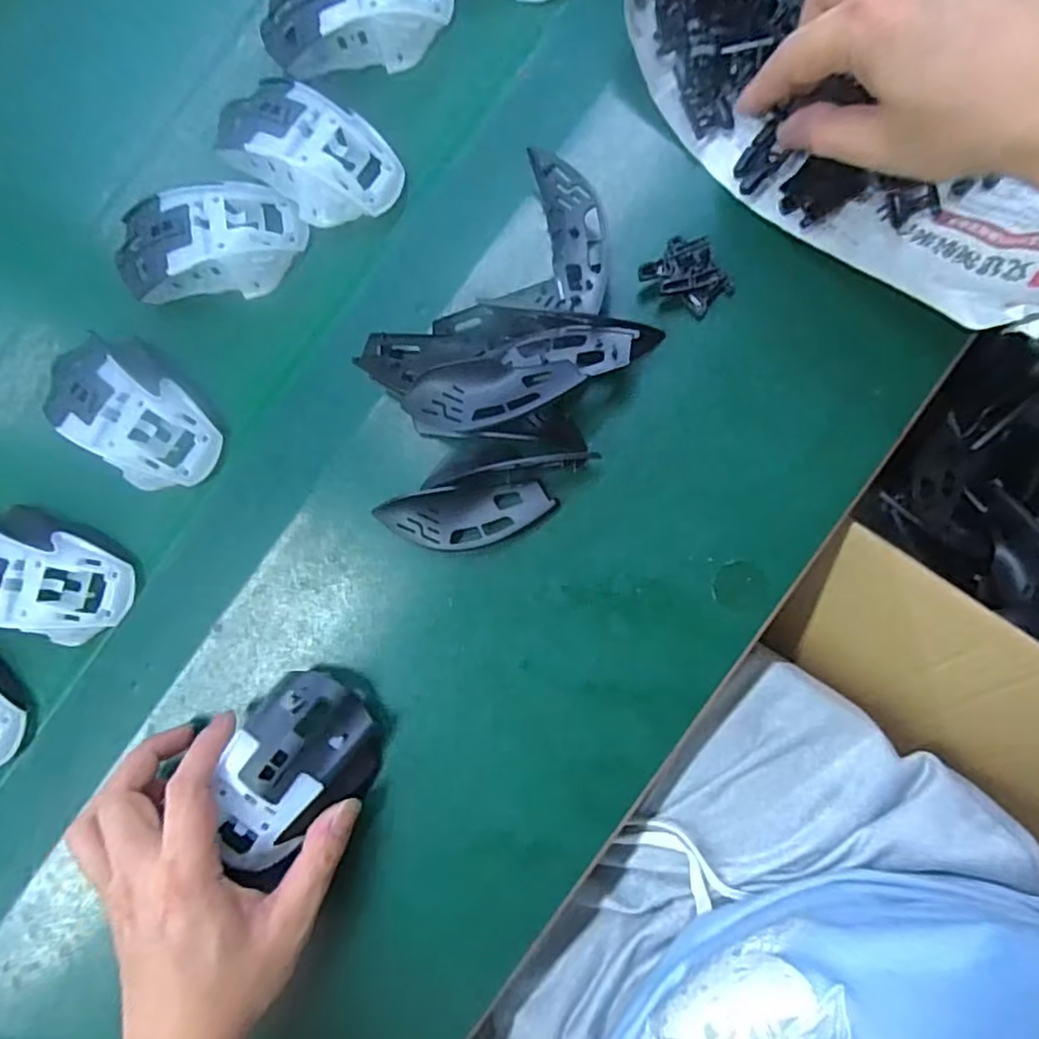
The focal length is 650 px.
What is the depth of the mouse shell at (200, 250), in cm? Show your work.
Endpoints: (117, 249), (309, 237)
True size ≈ 11.6 cm
Apparent size = √((309 - 117)² + (249 - 237)²) = 192 px
Depth = focal length × true size / apparent size = 650 × 11.6 / 192 = 39.3 cm
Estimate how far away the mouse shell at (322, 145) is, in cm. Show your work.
Endpoints: (234, 99), (386, 213)
True size ≈ 11.2 cm
Apparent size = √((386 - 234)² + (213 - 99)²) = 190 px
Depth = focal length × true size / apparent size = 650 × 11.2 / 190 = 38.3 cm
